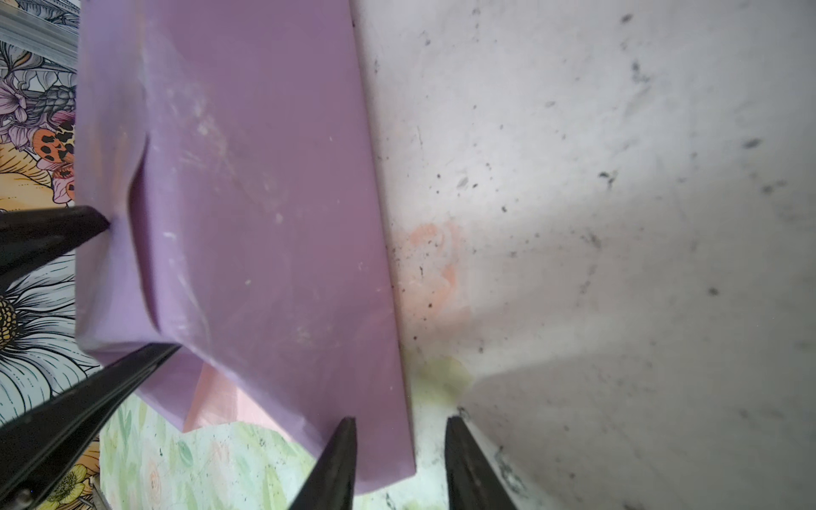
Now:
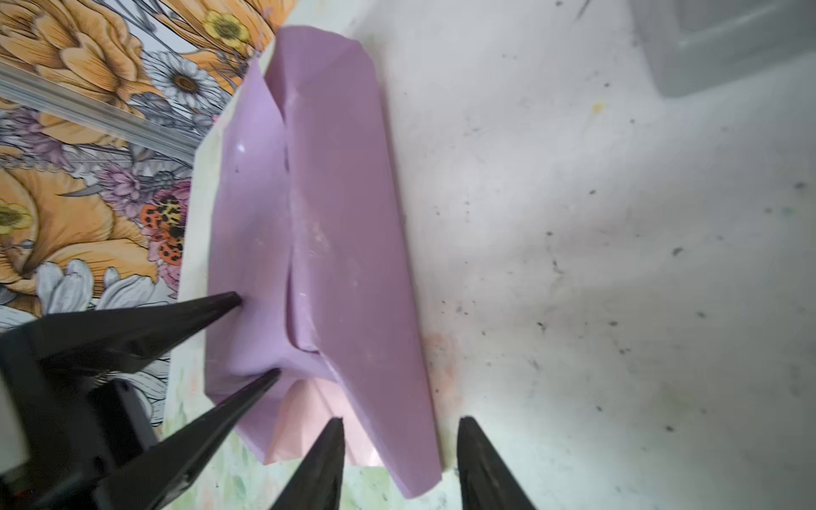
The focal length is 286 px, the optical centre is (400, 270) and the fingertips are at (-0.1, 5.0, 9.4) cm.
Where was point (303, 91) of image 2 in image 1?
out of view
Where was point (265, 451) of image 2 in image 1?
[184, 417]
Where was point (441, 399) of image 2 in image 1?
[434, 321]
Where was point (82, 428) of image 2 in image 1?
out of view
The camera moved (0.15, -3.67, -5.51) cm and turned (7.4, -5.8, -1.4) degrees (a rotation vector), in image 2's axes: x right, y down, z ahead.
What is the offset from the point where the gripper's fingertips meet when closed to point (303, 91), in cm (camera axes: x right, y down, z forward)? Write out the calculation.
Match in image 1: out of view, so can't triangulate
Depth by eye ~ 16.4 cm
Right of the camera ~ -5.6 cm
Down from the camera ~ -9.6 cm
Offset = (right, down, depth) - fingertips = (-5.6, -9.6, 16.4) - (-0.1, 5.0, 9.4) = (-5.5, -14.6, 7.0) cm
Between the fingers? no
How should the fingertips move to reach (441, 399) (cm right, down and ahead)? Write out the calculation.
Match in image 1: (434, 321)
Lens distortion: small, but non-square pixels can throw off triangulation
Depth by eye ~ 16.1 cm
Right of the camera ~ 2.3 cm
Down from the camera ~ 6.8 cm
Offset = (right, down, depth) - fingertips = (2.3, 6.8, 16.1) - (-0.1, 5.0, 9.4) = (2.4, 1.8, 6.7) cm
Between the fingers? no
